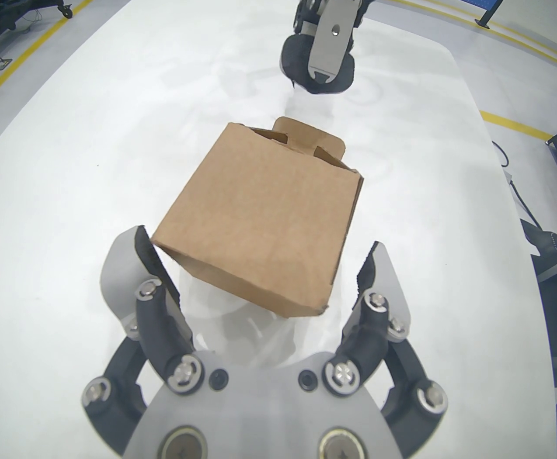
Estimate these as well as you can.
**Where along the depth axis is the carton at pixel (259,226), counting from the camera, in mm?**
96 millimetres

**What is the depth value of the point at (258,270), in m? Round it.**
0.09 metres

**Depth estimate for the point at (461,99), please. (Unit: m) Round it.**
0.33 metres

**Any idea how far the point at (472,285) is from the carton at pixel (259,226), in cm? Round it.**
22 centimetres

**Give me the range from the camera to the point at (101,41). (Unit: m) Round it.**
0.25 metres

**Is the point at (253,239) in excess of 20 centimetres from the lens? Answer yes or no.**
no

